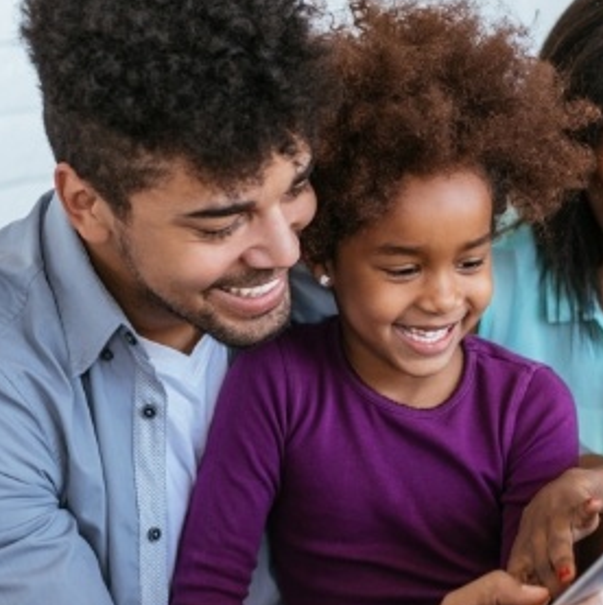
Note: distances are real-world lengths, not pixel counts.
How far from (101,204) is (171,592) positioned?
0.31 metres

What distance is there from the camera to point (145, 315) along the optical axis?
5.40 ft

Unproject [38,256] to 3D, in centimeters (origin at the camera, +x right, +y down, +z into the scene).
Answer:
(-20, -4, 166)

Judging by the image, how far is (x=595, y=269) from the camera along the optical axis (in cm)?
210

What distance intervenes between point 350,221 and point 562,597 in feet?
1.43

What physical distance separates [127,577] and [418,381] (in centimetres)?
28

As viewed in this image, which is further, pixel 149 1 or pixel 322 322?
pixel 322 322

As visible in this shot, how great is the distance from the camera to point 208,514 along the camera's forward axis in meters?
1.64

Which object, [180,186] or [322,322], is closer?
[180,186]

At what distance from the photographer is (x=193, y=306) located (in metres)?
1.56

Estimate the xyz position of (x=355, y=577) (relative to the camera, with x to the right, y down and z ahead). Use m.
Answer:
(0.04, 0.22, 1.68)

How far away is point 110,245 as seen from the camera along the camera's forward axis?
160 centimetres

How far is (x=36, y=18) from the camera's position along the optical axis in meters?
1.54

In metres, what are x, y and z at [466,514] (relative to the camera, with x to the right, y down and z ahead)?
(0.13, 0.17, 1.69)

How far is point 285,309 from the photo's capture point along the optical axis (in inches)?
62.6

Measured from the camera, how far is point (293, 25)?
1.51 metres

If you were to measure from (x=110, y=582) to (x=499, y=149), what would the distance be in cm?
45

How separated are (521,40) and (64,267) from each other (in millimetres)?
433

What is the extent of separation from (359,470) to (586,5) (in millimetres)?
596

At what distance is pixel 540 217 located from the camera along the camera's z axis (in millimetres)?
1763
